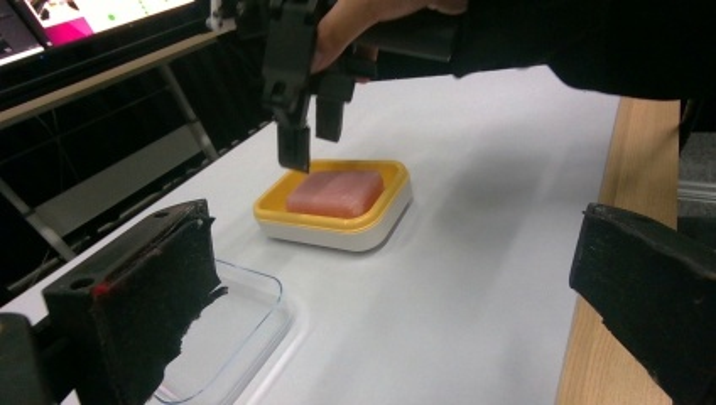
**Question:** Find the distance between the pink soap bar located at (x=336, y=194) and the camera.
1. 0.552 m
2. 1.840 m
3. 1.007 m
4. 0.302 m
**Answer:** 4.

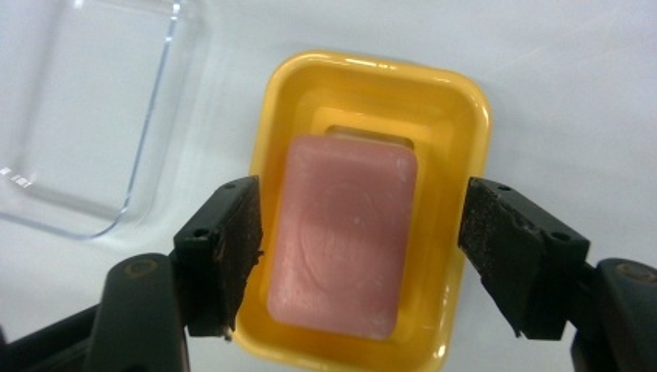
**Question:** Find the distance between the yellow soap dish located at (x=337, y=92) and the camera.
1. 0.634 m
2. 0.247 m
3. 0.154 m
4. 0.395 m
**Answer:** 3.

